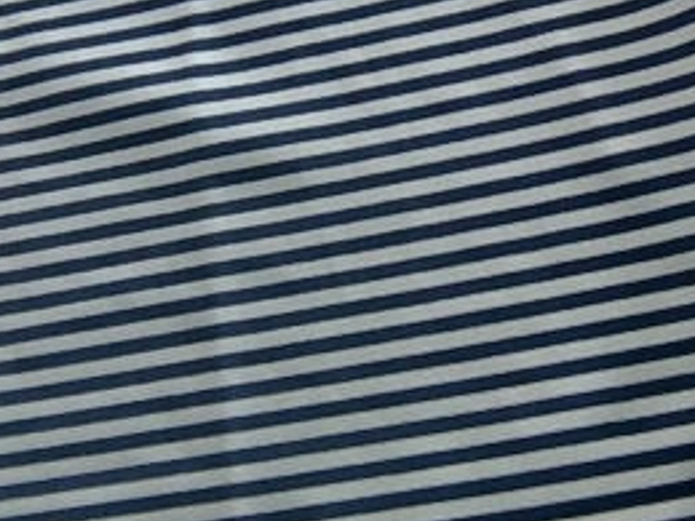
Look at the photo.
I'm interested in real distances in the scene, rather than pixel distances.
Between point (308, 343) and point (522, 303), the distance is 44 mm.
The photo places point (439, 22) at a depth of 258 mm.
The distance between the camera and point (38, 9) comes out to 291 mm.
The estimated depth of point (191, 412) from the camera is 260 mm.
